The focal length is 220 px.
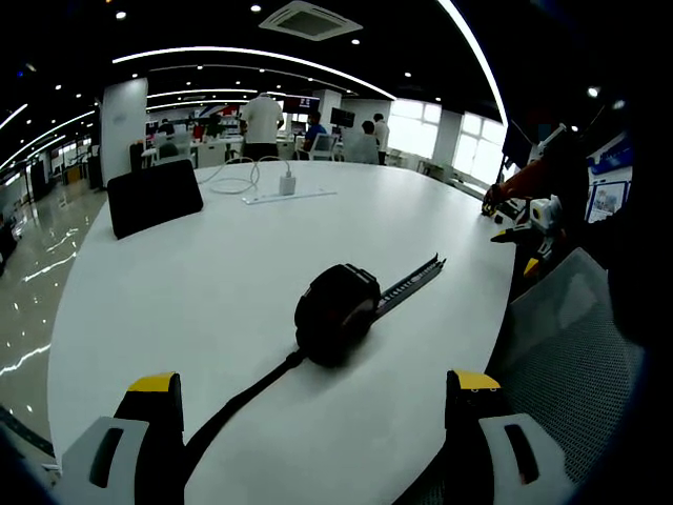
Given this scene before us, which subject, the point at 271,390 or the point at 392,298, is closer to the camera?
the point at 271,390

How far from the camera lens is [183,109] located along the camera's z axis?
4.11 meters

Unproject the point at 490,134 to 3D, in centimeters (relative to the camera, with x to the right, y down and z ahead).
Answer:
(384.5, -309.6, 344.5)

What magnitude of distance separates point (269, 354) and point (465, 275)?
403 millimetres

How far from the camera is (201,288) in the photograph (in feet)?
0.87

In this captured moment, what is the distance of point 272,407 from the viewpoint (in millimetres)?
163

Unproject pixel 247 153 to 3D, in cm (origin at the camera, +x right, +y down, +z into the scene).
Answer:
(-104.6, -152.9, 260.3)

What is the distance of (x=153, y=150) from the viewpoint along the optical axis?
2.10 meters

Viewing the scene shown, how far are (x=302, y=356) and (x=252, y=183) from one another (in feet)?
2.10

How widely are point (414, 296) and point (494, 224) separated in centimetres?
96.6

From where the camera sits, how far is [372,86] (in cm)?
423.3

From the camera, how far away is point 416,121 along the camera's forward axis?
4680 mm

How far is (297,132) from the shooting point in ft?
11.00

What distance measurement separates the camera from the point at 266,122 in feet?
8.35

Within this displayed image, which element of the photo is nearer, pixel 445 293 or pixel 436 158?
pixel 445 293

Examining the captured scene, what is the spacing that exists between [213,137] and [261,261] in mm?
3665

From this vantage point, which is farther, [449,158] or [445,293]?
[449,158]
